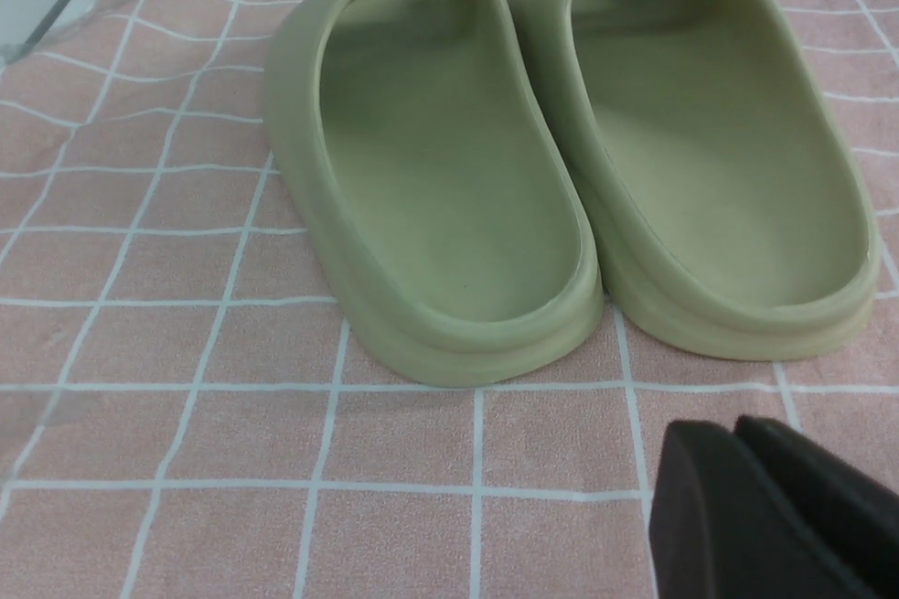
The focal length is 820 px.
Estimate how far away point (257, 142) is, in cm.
38.3
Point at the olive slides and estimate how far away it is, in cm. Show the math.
Position in the image: (572, 152)
Edge pixels: (285, 180), (837, 130)
Span in pixels = √((837 - 285)² + (180 - 130)²) = 554 px
Actual span ≈ 20.4 cm
Distance from the camera = focal length × actual span / span in pixels = 820 × 20.4 / 554 = 30.2 cm
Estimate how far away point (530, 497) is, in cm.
24.4
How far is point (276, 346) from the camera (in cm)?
29.5
